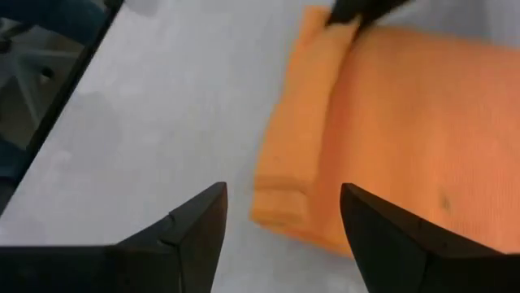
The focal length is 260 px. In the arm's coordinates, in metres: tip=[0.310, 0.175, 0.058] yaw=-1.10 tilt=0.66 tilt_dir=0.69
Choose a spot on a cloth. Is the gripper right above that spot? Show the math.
Cloth: pixel (279, 220)
Where the gripper would land: (291, 199)
Offset right in the picture ≈ -0.007 m
Offset up in the picture ≈ -0.011 m
Picture right, in the arm's axes = (cos(yaw), sin(yaw)) = (cos(-1.10), sin(-1.10)) = (0.454, -0.891)
Picture up, in the arm's axes = (-sin(yaw), cos(yaw)) = (0.891, 0.454)
Move = offset right × picture right + offset up × picture up = -0.007 × (0.454, -0.891) + (-0.011) × (0.891, 0.454) = (-0.013, 0.001) m
New position = tip + move = (0.310, 0.175) + (-0.013, 0.001) = (0.297, 0.176) m
Length of the move = √((-0.013)² + 0.001²) = 0.013 m
Lined up (within 0.02 m)? 0.013 < 0.02, so yes
